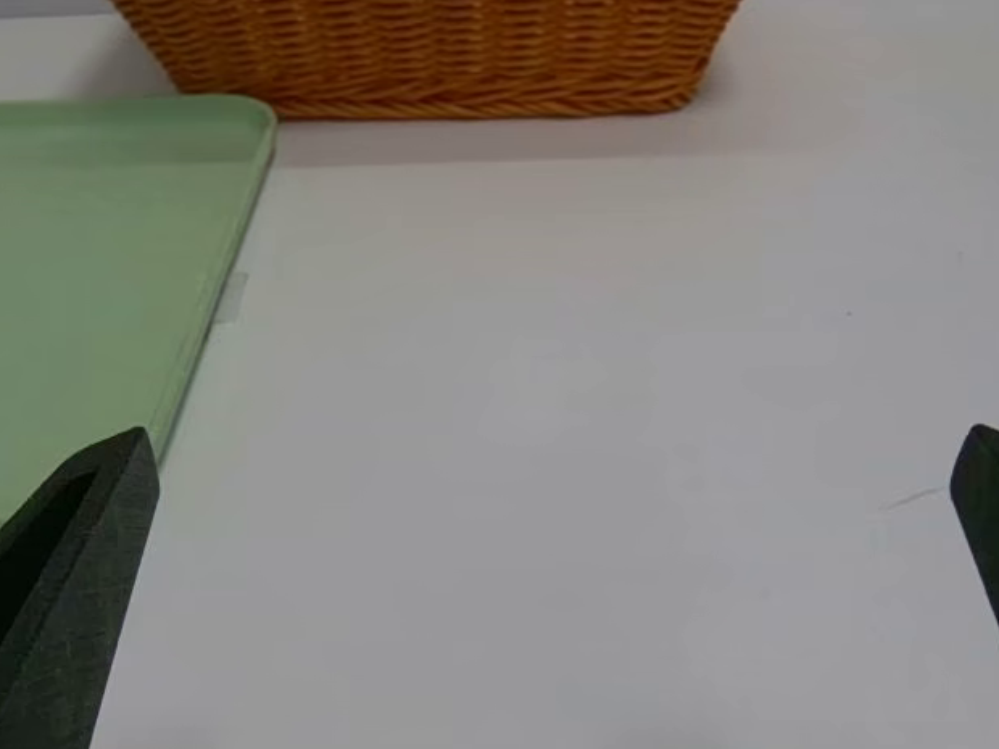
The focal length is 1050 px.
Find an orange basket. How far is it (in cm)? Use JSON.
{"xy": [342, 18], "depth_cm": 41.5}
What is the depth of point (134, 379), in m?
0.32
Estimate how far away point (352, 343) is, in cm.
33.0
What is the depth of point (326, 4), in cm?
40.8
